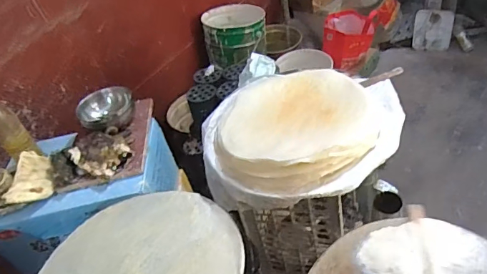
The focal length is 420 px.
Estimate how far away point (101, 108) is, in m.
1.07
